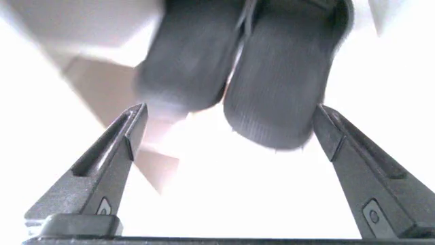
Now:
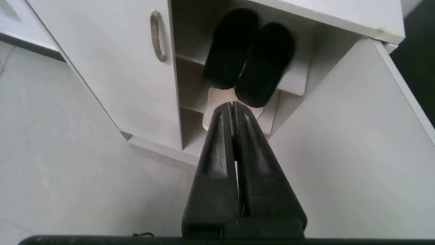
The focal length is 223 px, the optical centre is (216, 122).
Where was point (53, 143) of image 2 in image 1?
out of view
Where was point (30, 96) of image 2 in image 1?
out of view
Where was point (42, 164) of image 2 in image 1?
out of view
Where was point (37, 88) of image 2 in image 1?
out of view
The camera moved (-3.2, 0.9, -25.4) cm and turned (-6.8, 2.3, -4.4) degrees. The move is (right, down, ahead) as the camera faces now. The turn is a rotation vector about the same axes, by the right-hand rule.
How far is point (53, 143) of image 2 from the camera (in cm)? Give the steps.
Same point in image 1: out of view, so can't triangulate
Depth ≈ 95.0 cm
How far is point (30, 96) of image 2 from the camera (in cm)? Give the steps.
Same point in image 1: out of view, so can't triangulate
Depth ≈ 101.8 cm
